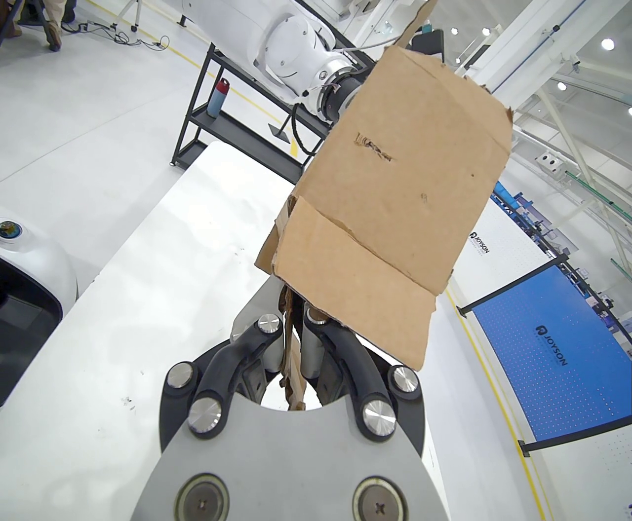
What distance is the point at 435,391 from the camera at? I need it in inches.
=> 62.5 in
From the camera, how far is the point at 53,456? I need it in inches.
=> 6.9 in
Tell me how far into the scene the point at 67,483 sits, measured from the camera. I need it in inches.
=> 6.7 in
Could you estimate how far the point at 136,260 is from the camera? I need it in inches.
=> 12.2 in
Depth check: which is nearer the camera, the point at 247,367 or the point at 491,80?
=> the point at 247,367
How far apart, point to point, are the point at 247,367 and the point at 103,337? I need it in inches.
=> 10.0 in
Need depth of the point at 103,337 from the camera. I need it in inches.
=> 9.6 in
